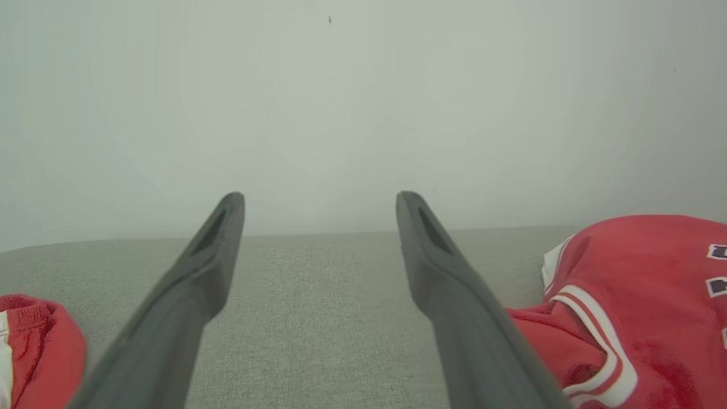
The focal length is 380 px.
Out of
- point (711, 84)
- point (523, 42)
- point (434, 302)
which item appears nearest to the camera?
point (434, 302)

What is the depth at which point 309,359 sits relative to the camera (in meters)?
0.269

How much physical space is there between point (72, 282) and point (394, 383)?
313mm

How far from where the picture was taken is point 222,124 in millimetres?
516

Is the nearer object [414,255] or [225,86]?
[414,255]

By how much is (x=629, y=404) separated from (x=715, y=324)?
75 mm

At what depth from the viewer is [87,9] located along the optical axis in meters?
0.419

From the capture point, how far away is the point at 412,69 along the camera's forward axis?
54.7 centimetres

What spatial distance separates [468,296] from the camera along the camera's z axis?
7.8 centimetres

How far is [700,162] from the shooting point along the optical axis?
0.722m

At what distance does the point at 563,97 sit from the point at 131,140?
0.664 meters

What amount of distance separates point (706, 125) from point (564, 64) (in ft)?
1.040

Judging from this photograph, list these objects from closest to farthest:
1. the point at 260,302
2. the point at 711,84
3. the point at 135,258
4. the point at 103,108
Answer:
the point at 260,302 → the point at 135,258 → the point at 103,108 → the point at 711,84

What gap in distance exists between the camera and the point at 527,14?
21.73 inches

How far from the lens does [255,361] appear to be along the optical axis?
0.859ft

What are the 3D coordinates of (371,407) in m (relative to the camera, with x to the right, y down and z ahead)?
(0.005, 0.132, 0.243)

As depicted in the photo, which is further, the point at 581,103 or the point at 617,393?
the point at 581,103

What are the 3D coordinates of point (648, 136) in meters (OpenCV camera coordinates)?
(0.486, -0.117, 0.677)

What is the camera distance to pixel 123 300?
30.4 centimetres

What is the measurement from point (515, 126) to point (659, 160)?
29.6 cm

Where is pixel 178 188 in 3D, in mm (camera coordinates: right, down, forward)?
(-283, -24, 537)

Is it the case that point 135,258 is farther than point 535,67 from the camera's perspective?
No

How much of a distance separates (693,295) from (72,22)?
669 mm
